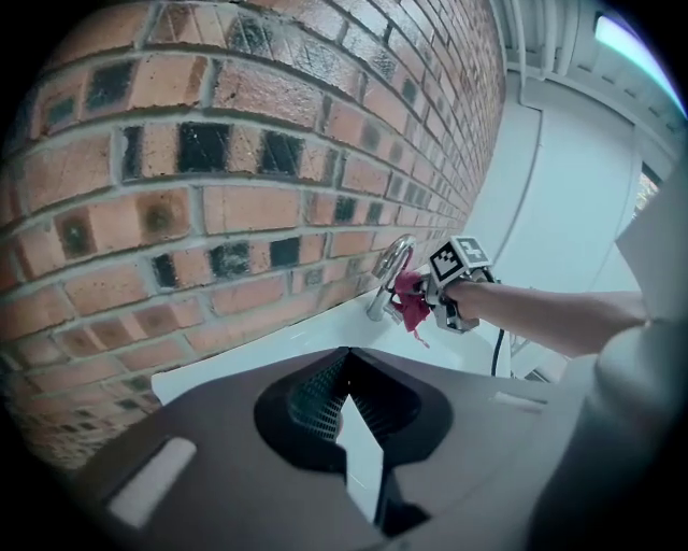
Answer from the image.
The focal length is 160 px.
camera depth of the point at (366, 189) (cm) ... 25.0
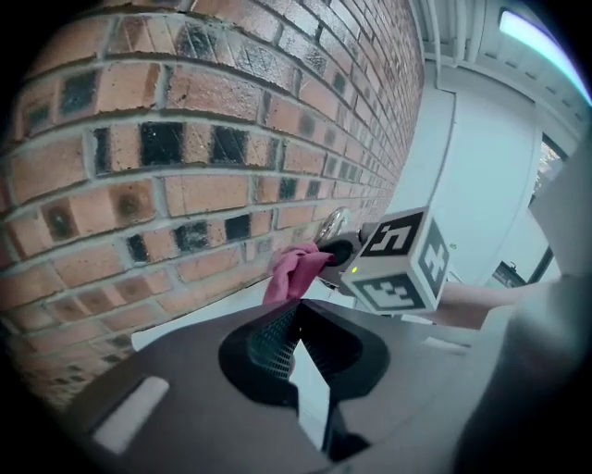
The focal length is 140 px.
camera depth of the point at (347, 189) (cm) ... 42.6
